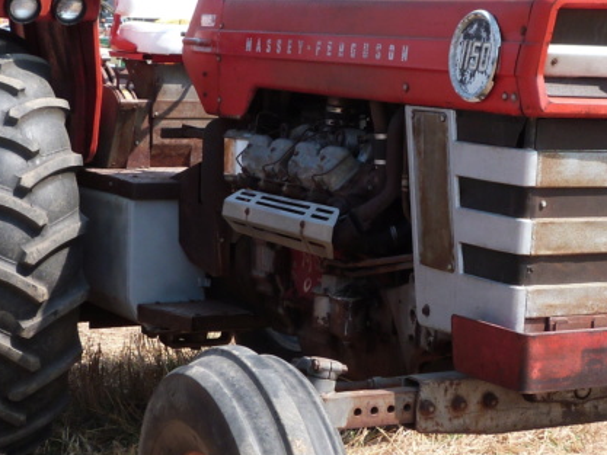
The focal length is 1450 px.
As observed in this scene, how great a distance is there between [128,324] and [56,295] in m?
0.53

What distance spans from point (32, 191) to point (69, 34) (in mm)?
805

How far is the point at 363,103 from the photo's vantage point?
13.5 feet

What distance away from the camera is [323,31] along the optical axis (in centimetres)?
410

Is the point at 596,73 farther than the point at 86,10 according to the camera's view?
No

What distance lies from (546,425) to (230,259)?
4.87 ft

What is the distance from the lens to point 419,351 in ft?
12.7

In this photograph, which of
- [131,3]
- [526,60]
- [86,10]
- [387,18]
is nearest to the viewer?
[526,60]

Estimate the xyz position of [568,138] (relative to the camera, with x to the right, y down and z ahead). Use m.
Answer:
(0.61, -0.20, 3.31)

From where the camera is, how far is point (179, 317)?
467cm

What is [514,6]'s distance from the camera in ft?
10.7

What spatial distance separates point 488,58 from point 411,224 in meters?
0.64

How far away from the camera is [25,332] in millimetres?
4513

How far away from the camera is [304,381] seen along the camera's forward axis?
325cm

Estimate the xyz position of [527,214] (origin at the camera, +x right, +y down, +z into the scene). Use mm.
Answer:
(514, -30, 3301)

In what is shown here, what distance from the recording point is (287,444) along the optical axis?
309cm

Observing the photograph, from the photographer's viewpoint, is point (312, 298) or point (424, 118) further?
point (312, 298)

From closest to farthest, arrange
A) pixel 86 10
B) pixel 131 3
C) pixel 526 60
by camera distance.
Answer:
pixel 526 60, pixel 86 10, pixel 131 3

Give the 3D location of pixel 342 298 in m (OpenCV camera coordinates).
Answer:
(0.11, 0.20, 4.10)

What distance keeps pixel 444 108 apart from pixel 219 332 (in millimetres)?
1570

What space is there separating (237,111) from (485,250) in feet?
4.64

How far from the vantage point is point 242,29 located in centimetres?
459

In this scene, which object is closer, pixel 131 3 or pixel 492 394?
pixel 492 394
